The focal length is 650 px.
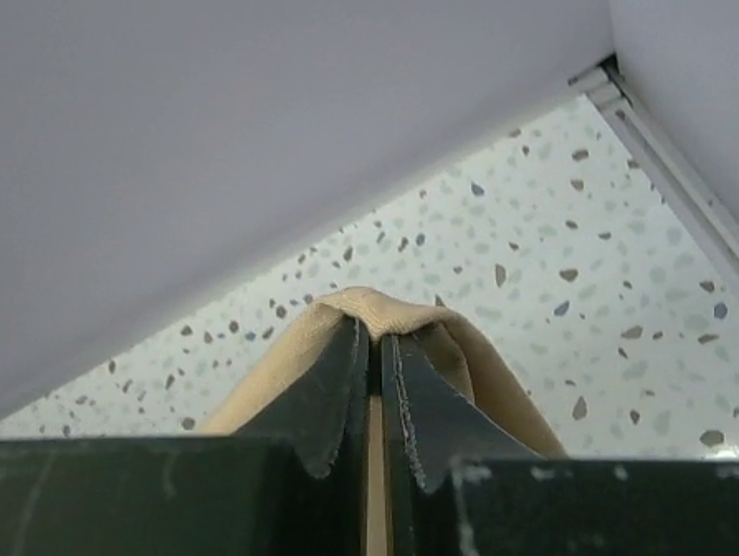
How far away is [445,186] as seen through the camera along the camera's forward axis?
0.79m

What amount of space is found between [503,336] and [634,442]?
0.16 metres

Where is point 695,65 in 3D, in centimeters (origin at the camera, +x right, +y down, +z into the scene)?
(29.5, -19.2, 57.1)

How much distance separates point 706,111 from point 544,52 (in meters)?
0.21

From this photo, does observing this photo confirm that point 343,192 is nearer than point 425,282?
No

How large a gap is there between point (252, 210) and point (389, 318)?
27.75 inches

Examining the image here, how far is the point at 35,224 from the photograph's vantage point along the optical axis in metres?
0.73

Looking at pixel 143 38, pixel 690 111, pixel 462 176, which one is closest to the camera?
pixel 143 38

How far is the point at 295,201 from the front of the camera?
2.704 feet

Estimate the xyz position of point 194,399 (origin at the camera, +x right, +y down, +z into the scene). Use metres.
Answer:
(-0.218, 0.151, 0.823)

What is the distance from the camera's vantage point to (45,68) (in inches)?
23.17

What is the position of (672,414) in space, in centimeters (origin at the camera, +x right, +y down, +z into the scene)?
(27.2, 12.2, 58.2)

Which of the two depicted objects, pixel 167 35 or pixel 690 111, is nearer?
pixel 167 35

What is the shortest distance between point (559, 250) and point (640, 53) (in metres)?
0.24

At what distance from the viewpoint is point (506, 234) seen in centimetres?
72.9

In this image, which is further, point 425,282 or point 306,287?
point 306,287

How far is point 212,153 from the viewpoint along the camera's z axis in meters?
0.72

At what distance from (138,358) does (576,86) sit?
0.67 m

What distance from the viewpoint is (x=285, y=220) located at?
33.37 inches

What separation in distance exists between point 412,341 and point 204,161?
2.145ft

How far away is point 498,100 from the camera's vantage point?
0.79 meters

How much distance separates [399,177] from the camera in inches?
32.51

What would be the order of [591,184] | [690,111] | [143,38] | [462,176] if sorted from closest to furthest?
[143,38] < [690,111] < [591,184] < [462,176]
